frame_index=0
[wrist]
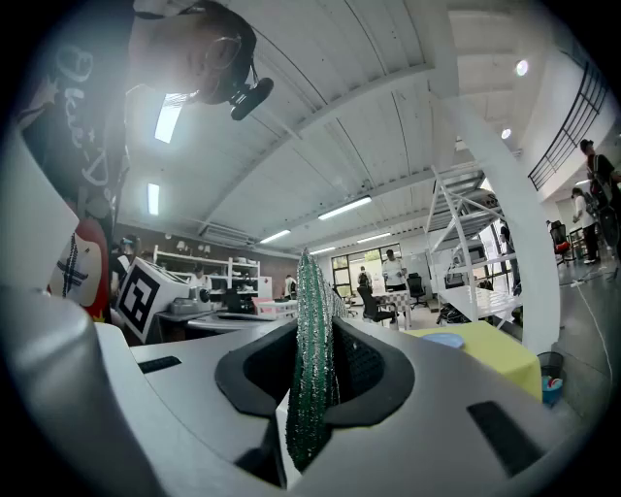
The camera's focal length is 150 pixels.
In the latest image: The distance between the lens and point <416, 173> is 246 cm.
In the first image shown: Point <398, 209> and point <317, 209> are 244 cm apart.
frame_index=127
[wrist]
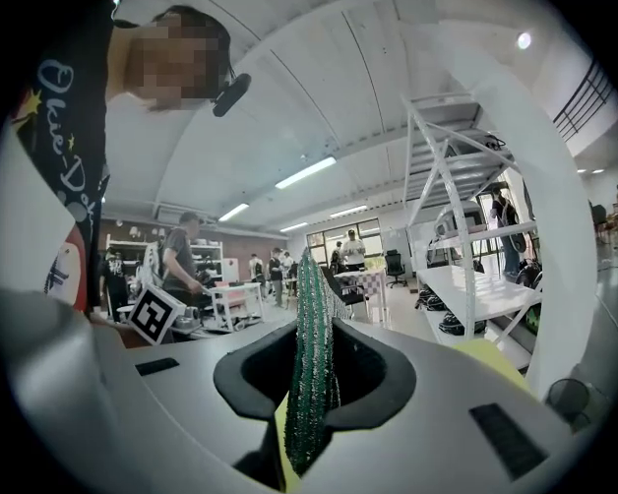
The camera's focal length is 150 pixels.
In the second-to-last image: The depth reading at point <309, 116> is 143 cm.
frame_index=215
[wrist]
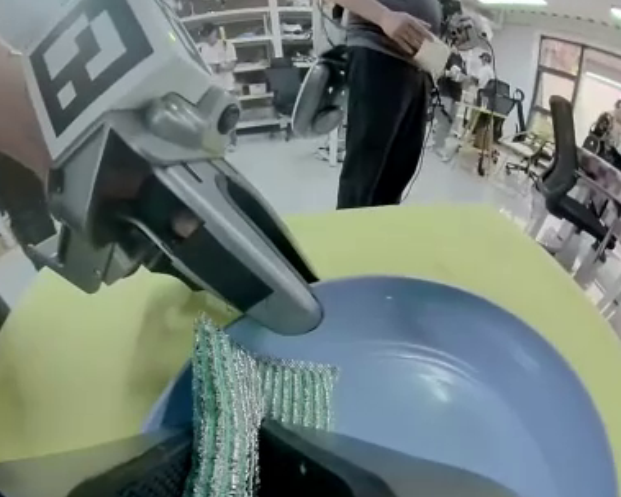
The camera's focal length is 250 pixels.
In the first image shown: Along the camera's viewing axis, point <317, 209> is 370 cm out.
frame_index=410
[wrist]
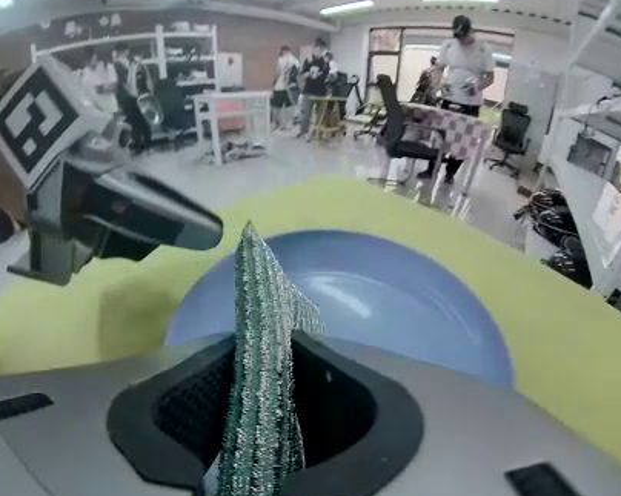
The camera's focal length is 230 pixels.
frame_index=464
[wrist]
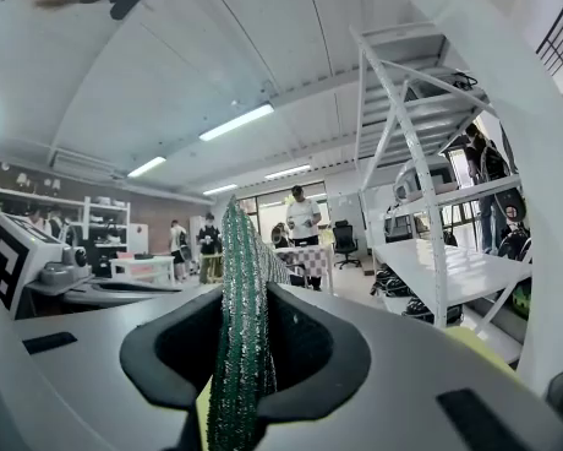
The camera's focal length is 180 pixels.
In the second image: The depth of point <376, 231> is 503 cm.
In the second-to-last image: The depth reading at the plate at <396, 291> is 25 cm.
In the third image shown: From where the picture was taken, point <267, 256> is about 11 cm away.
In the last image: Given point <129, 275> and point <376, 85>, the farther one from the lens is point <129, 275>.
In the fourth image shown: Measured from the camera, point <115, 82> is 235 cm away.
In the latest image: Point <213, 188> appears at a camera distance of 485 cm.
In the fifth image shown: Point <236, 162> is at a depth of 449 cm.
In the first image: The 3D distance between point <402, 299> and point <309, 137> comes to 308 cm.
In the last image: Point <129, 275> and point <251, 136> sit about 324 cm from each other.
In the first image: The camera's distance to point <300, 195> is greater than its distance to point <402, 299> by 69 cm.
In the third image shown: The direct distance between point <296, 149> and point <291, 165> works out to 49 cm.
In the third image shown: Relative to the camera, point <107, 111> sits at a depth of 8 cm.
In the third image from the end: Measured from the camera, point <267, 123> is 380 cm away.
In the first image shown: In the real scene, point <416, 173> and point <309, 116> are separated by 235 cm, point to point.
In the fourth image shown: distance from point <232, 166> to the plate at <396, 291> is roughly 283 cm
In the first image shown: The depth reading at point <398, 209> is 397 cm.
